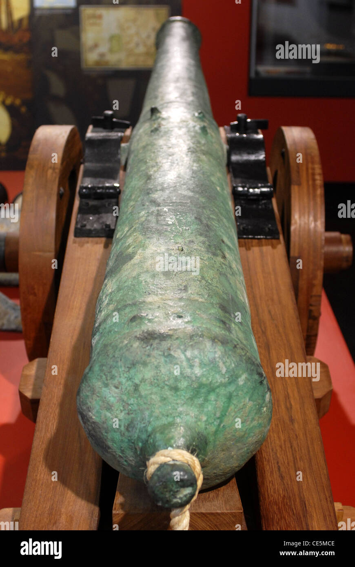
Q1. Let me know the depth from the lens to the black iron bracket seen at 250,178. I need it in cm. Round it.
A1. Close to 236cm.

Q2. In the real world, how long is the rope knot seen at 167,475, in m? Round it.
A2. Probably 0.12m.

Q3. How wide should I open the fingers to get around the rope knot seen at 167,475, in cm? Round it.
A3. Best guess: 8cm.

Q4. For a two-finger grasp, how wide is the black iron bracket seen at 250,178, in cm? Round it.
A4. Just about 9cm.

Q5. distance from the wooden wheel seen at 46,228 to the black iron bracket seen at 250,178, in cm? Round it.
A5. I get 55cm.

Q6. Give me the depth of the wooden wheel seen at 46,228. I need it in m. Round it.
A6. 2.27m.

